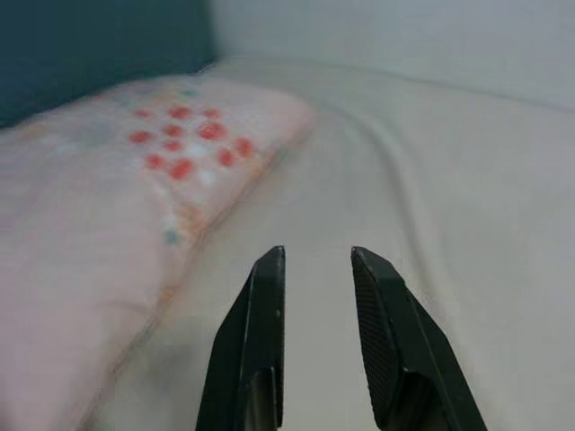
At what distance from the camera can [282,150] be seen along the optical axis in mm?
624

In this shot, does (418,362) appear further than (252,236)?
No

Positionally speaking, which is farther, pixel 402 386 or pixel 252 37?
pixel 252 37

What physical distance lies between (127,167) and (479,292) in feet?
1.475

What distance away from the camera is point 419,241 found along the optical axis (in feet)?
1.609

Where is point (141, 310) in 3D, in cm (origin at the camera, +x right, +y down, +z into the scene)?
(-14.7, 10.2, 37.9)

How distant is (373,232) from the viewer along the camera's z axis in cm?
50.9

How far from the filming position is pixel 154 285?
39.4 cm

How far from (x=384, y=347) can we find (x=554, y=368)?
1.368ft

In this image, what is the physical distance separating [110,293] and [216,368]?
339mm

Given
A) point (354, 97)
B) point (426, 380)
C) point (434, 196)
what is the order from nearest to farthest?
point (426, 380)
point (434, 196)
point (354, 97)

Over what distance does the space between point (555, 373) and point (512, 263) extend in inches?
5.45

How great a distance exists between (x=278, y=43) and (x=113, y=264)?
715 mm

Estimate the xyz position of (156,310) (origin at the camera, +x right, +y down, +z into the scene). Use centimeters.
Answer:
(-13.9, 10.8, 40.0)

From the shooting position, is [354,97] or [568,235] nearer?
[568,235]

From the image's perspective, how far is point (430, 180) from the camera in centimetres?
58.3

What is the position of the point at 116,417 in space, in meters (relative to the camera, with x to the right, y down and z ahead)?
(-0.162, 0.199, 0.354)

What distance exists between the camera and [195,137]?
1.634ft

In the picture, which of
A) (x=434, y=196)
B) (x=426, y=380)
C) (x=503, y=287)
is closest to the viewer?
(x=426, y=380)

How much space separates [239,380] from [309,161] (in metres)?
0.578

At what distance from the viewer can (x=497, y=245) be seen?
0.488m

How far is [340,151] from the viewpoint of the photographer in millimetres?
645

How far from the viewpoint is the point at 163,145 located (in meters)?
0.472
